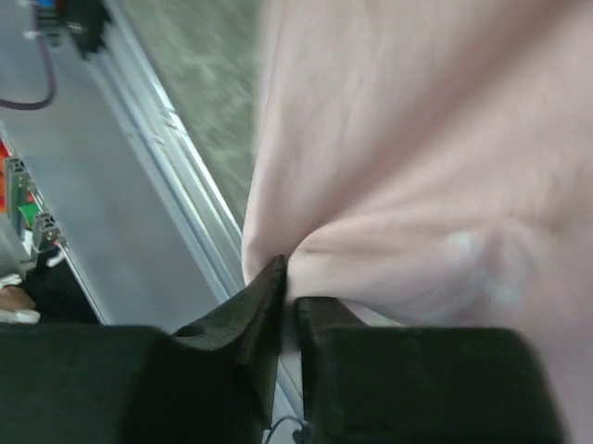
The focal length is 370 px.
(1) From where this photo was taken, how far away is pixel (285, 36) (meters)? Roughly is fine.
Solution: ~0.18 m.
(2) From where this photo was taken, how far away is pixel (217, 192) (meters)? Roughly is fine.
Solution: ~0.30 m.
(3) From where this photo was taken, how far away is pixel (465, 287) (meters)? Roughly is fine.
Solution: ~0.15 m.
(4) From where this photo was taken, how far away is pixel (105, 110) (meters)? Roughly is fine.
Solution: ~0.39 m.
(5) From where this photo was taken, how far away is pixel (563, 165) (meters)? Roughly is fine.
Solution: ~0.14 m.
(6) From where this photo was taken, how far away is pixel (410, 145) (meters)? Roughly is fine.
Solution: ~0.16 m.
